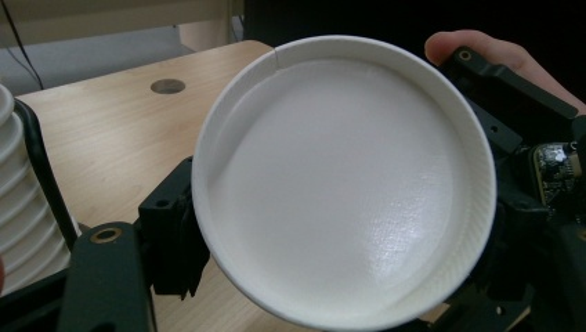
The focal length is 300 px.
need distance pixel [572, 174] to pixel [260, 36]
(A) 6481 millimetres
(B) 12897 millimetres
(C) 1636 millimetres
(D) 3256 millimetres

C

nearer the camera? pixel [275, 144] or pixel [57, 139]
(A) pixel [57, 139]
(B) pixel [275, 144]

B

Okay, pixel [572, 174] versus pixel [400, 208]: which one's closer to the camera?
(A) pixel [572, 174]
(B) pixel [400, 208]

B

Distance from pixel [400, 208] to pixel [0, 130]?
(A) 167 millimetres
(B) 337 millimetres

A

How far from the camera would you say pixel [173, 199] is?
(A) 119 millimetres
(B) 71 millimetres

B

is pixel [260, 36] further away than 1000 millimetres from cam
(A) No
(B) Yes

B

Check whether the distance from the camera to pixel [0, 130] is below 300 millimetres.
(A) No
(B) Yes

B

